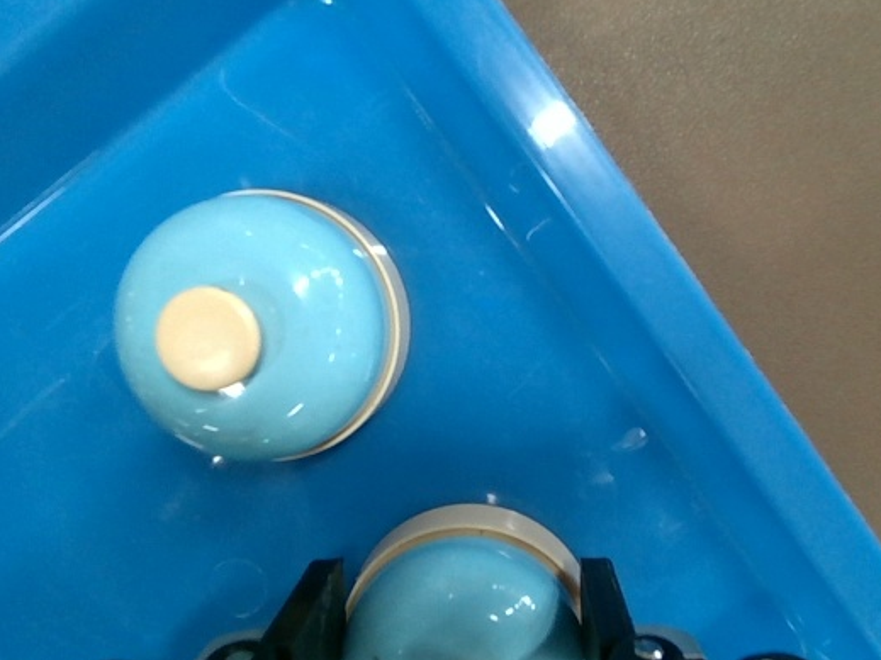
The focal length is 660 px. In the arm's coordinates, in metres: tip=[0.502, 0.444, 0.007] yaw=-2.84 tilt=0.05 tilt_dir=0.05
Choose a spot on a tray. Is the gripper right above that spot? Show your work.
Tray: pixel (143, 78)
Going straight down, the gripper lands at: (459, 587)
Gap right in the picture ≈ -0.071 m
Gap up in the picture ≈ 0.124 m
Picture right, in the arm's axes = (cos(yaw), sin(yaw)) = (cos(-2.84), sin(-2.84)) = (-0.955, -0.297)
Picture up, in the arm's axes = (-sin(yaw), cos(yaw)) = (0.297, -0.955)
Move = gap right · picture right + gap up · picture up = -0.071 · (-0.955, -0.297) + 0.124 · (0.297, -0.955) = (0.105, -0.097) m
Goal = tip + move = (0.502, 0.444) + (0.105, -0.097) = (0.607, 0.347) m
Length of the move = √(0.105² + (-0.097)²) = 0.143 m
Lined up (within 0.02 m)? 0.143 ≥ 0.02, so no
